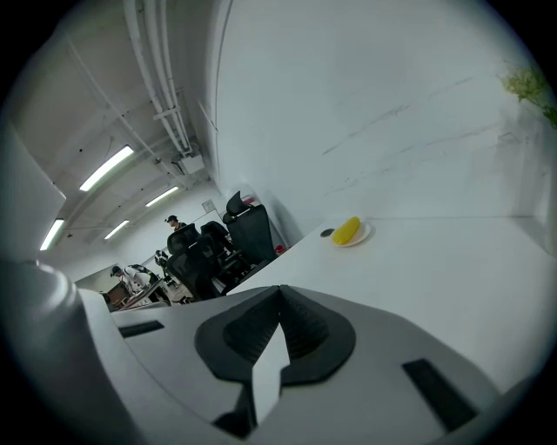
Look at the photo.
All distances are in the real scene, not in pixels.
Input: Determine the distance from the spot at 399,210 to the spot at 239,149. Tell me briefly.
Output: They're about 134.7 cm apart.
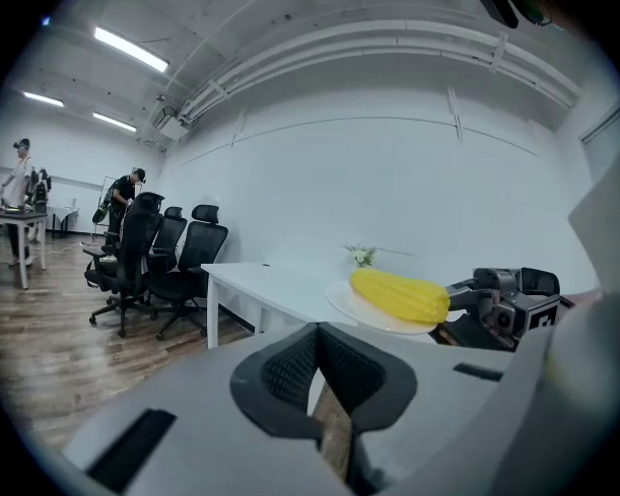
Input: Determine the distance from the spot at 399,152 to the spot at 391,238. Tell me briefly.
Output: They're about 69.0 cm apart.
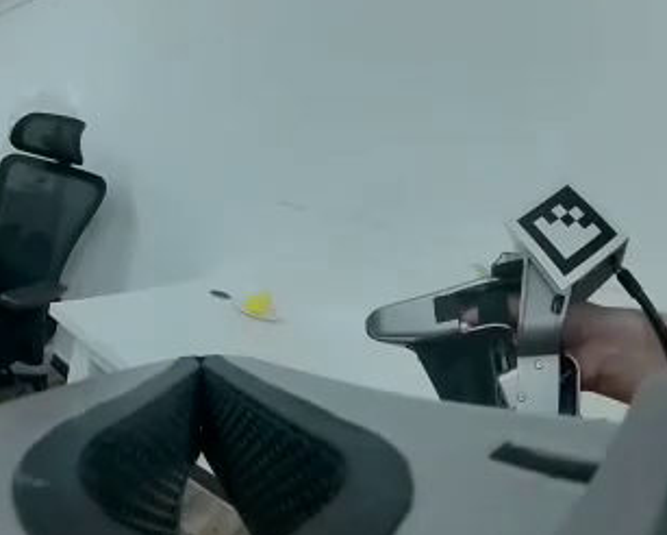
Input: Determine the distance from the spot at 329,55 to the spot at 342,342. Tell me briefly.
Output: They're about 87.5 cm apart.
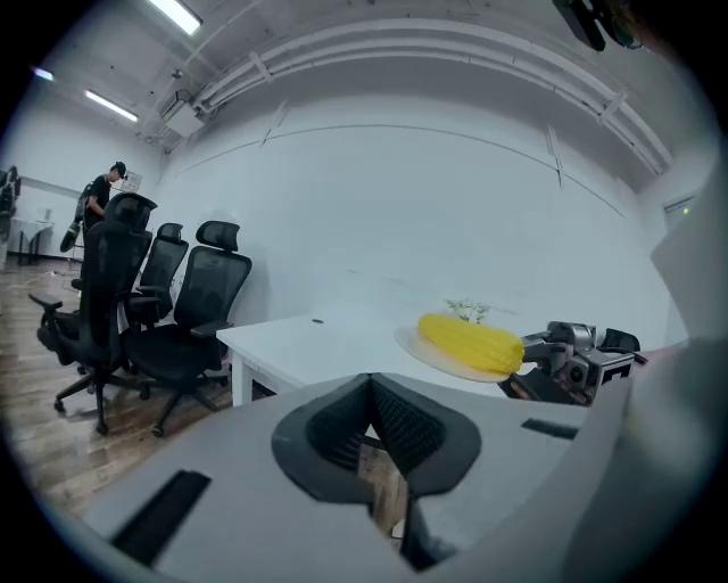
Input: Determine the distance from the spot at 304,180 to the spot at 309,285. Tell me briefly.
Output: They're about 79.8 cm apart.
